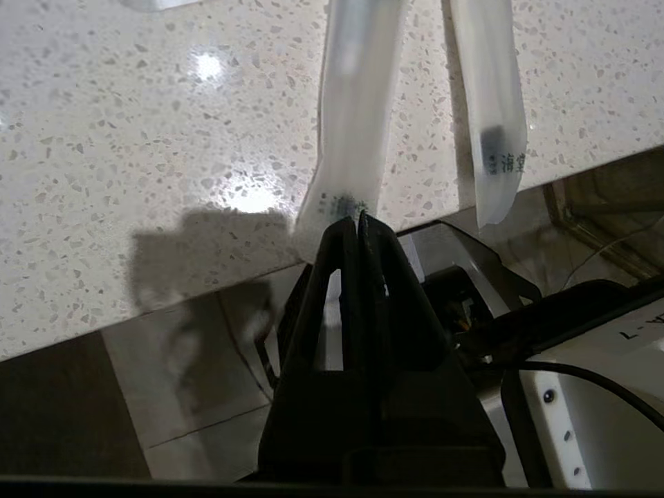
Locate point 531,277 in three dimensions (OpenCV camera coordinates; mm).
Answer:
(502, 72, 1143)

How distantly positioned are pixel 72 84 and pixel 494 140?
0.190m

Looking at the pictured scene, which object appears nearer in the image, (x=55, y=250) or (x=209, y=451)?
(x=55, y=250)

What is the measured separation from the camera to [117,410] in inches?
38.71

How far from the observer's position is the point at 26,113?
0.189 m

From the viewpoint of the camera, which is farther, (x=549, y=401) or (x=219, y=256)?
(x=549, y=401)

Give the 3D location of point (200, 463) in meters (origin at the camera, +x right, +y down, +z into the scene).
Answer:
(-0.328, 0.534, 1.103)

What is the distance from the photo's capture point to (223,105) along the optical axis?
0.205 metres

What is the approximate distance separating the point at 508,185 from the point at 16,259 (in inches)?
8.80

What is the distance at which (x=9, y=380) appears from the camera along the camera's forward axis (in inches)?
24.70

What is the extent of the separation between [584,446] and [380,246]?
0.305 meters

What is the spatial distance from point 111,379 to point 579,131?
1058 mm

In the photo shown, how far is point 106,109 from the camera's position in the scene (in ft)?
0.640

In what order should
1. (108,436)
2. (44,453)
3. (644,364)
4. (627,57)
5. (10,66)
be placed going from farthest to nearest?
1. (108,436)
2. (44,453)
3. (644,364)
4. (627,57)
5. (10,66)

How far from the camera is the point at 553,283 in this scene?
1.158m

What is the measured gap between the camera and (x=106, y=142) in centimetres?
19.5

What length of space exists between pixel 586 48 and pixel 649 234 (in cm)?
113.9

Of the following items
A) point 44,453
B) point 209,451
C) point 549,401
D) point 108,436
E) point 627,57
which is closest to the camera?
point 627,57

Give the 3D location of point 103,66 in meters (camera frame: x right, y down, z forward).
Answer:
(-0.100, -0.080, 0.194)

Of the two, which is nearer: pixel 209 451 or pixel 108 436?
pixel 108 436

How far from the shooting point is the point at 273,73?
0.209m

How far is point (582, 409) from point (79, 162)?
33.8 centimetres

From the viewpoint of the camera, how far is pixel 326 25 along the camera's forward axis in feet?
0.697
